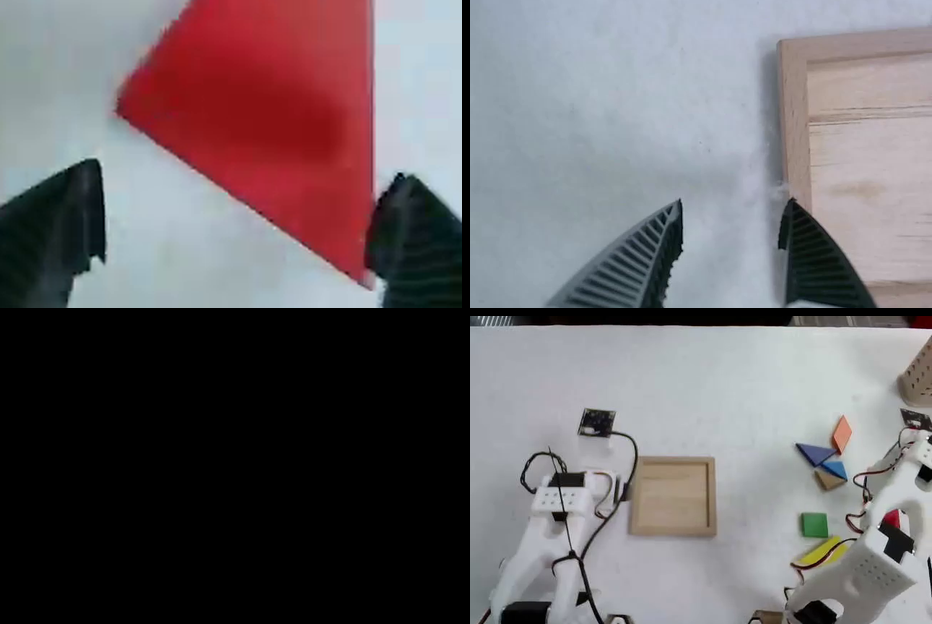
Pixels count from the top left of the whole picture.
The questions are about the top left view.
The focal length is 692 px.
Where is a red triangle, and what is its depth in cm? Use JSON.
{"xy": [284, 54], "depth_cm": 13.7}
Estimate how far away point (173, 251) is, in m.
0.158
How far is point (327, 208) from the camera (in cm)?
15.1
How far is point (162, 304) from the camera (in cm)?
16.4
